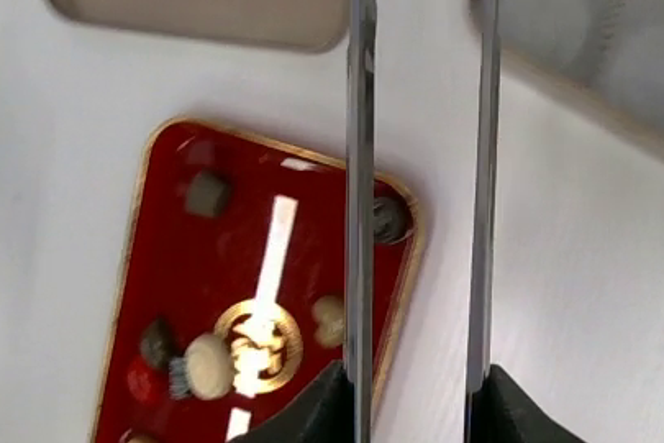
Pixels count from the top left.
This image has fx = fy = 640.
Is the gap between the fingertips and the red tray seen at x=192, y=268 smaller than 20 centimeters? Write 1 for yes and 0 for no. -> 0
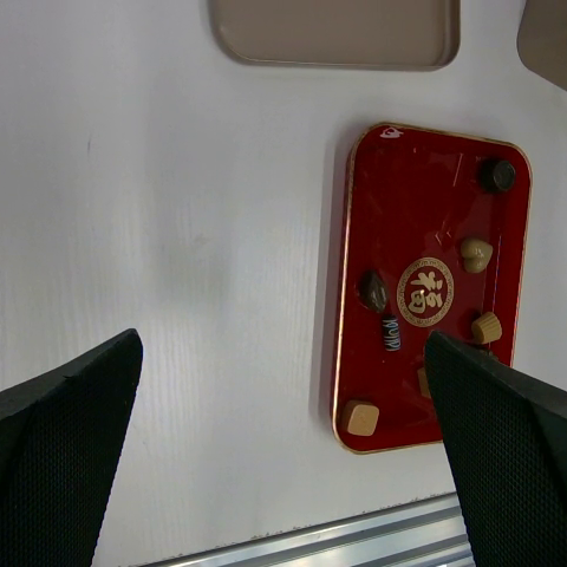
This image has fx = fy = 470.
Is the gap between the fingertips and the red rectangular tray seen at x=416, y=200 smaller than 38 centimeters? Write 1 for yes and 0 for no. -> 1
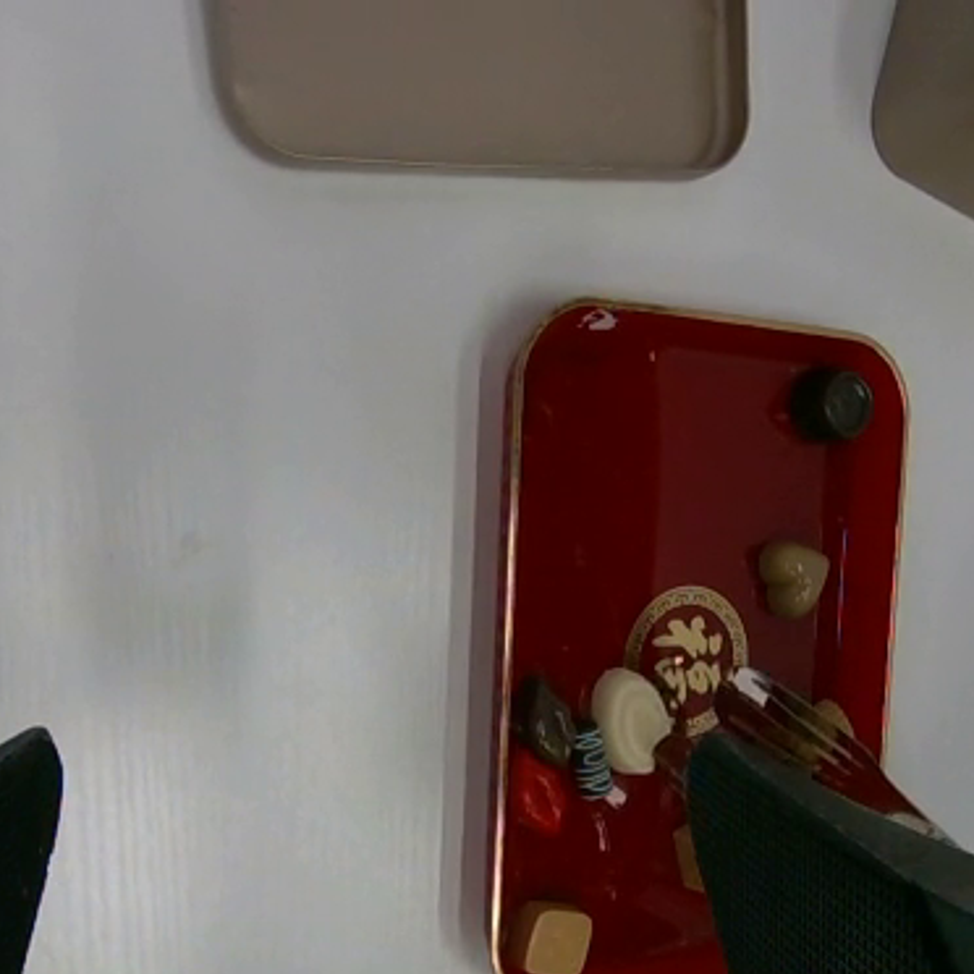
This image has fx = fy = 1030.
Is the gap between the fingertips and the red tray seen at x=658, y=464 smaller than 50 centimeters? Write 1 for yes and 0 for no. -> 1
